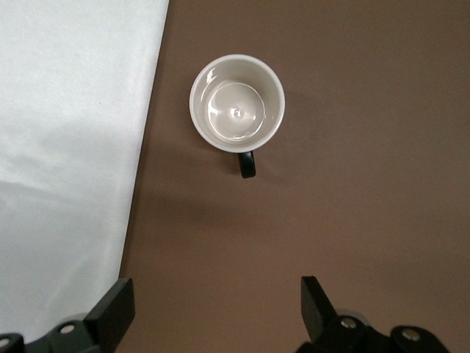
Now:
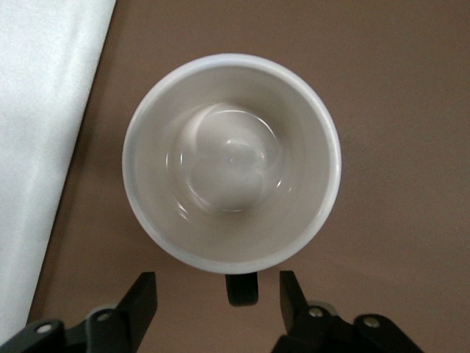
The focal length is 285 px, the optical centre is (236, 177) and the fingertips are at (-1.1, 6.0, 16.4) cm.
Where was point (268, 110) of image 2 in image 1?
[253, 81]
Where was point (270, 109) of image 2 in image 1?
[254, 80]
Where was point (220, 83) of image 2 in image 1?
[228, 69]
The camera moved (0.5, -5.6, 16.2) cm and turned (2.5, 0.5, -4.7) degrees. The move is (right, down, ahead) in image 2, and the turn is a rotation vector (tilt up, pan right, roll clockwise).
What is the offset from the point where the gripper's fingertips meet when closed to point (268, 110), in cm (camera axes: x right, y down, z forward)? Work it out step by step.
Same point in image 1: (253, 81)
Lens distortion: small, but the point shifts too little to triangulate reliably
Estimated depth ≈ 18.6 cm
Right of the camera = (x − centre x) × depth ÷ focal length = (268 − 236) × 18.6 ÷ 285 = 2.1 cm
Down from the camera = (y − centre y) × depth ÷ focal length = (110 − 177) × 18.6 ÷ 285 = -4.4 cm
Offset = (right, down, depth) − fingertips = (2.1, -4.4, 18.6) − (-1.1, 6.0, 16.4) = (3.2, -10.4, 2.2) cm
Between the fingers? no
